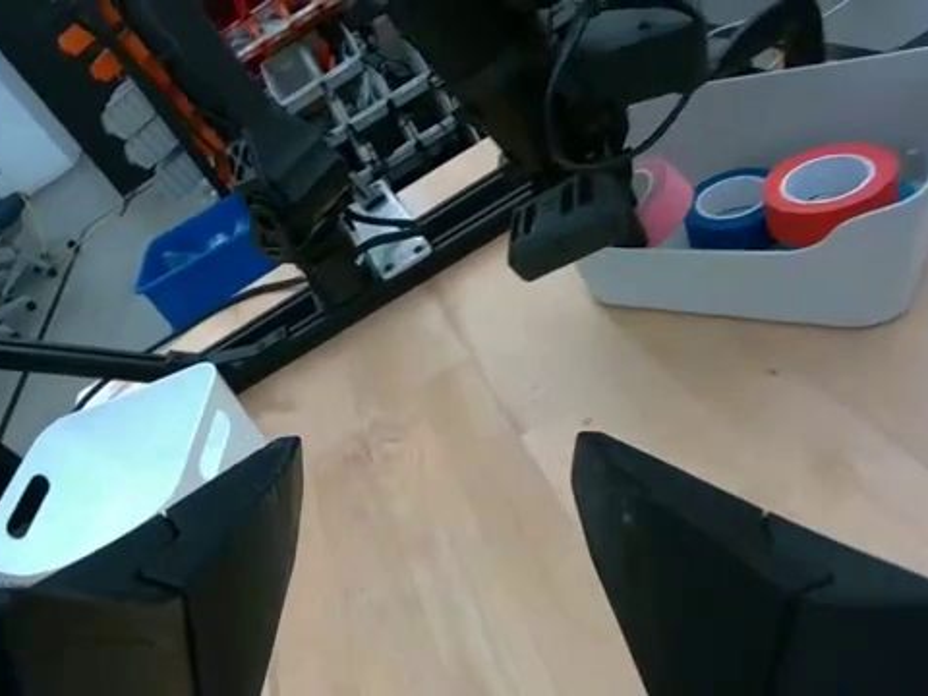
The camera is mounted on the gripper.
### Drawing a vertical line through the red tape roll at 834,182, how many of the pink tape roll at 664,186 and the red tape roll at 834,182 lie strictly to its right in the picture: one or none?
none

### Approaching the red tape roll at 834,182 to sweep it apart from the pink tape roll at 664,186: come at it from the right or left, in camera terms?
left

